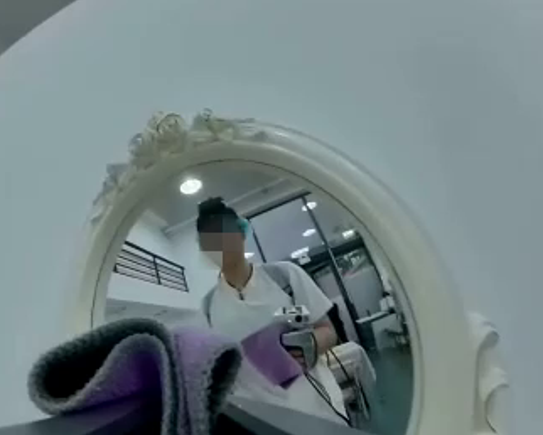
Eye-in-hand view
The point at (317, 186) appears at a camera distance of 35.2 centimetres.
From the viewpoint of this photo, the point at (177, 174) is 38.7 centimetres away.
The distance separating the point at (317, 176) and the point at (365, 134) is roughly 9.5 centimetres.
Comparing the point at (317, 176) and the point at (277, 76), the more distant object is the point at (277, 76).
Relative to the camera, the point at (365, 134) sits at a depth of 36.0 centimetres.
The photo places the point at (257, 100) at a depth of 40.3 centimetres.
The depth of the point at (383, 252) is 31.3 centimetres.
